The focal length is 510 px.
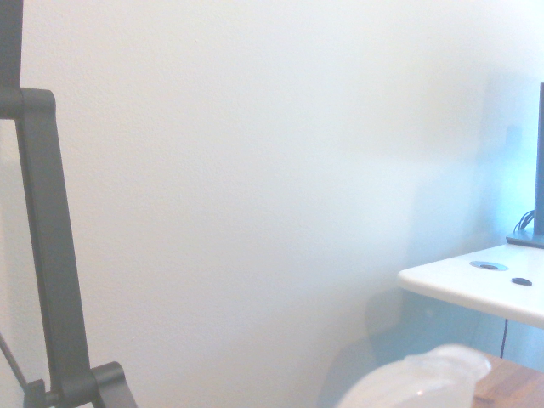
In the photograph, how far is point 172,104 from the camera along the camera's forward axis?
0.633m

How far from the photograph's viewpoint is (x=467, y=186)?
3.943ft

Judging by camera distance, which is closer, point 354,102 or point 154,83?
point 154,83

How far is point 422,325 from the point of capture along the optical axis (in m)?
1.141

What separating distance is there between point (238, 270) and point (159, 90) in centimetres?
27.6

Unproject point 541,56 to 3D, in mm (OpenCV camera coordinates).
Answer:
(729, -413, 1391)

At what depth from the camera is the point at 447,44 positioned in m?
1.055

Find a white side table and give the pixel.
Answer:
(476,285)

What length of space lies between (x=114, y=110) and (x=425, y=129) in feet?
2.211

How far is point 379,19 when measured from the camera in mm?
891

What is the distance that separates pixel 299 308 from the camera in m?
0.848

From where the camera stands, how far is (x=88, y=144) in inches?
22.25

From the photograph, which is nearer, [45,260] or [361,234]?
[45,260]

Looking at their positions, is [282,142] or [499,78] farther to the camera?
[499,78]

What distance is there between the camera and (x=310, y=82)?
796 mm

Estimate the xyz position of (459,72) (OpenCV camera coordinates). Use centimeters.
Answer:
(40.5, -29.4, 110.6)

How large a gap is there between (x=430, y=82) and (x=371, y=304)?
1.499ft

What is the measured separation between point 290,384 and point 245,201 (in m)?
0.335
